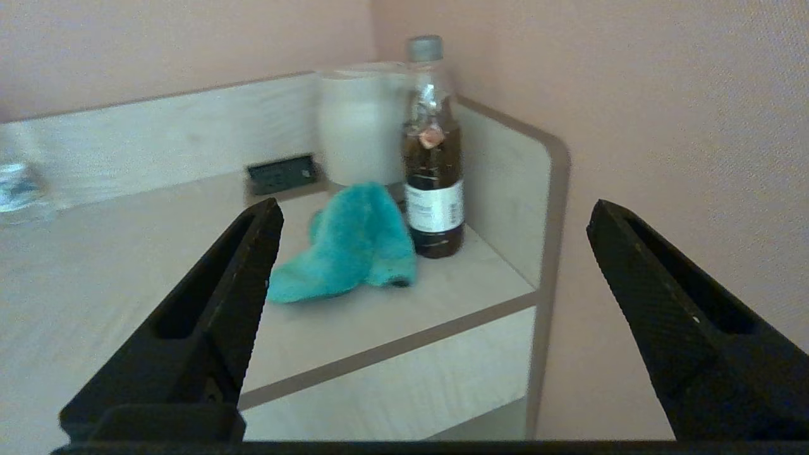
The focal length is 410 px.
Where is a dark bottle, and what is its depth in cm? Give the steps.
Position in the image: (433, 175)
Edges: (427, 35), (436, 257)
Size in pixels = √((436 − 427)² + (257 − 35)²) = 222 px
Real size ≈ 23.0 cm
Distance = focal length × real size ÷ size in pixels = 410 × 23.0 ÷ 222 = 42.5 cm
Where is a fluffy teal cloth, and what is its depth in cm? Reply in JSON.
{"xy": [361, 251], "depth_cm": 42.9}
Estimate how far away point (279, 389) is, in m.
0.35
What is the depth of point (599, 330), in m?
0.37
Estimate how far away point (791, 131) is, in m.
0.20
